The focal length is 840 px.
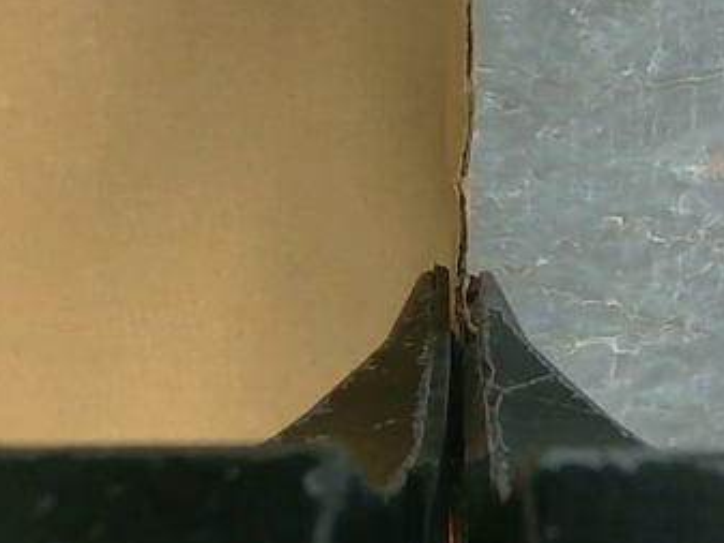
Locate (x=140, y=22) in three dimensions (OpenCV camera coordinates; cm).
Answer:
(-6.8, -7.7, 26.2)

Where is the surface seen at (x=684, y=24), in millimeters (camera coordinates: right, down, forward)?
(142, -109, 348)

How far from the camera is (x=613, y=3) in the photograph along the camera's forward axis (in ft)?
1.076

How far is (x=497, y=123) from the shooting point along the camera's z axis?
0.328 meters

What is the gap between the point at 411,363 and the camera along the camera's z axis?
0.103 meters

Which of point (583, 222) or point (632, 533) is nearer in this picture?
point (632, 533)

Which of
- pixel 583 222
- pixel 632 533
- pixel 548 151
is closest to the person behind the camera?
pixel 632 533

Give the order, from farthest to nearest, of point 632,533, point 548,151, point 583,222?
point 583,222, point 548,151, point 632,533

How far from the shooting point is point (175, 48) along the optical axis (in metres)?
0.263

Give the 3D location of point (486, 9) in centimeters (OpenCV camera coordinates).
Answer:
(4.7, -9.8, 30.5)

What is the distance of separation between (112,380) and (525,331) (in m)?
0.173

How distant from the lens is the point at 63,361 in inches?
12.52

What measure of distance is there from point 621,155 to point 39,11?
23.7 centimetres

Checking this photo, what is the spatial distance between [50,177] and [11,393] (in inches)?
3.22

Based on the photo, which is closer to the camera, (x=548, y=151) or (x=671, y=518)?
(x=671, y=518)

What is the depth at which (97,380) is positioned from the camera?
323mm

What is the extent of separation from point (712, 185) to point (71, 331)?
292 mm

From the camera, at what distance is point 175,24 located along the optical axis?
0.851ft

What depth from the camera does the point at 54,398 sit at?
323mm

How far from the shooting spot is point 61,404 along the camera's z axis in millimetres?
324

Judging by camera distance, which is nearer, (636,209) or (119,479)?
(119,479)

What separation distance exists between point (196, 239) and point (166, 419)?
0.261 ft

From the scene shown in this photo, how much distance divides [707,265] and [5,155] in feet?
1.054
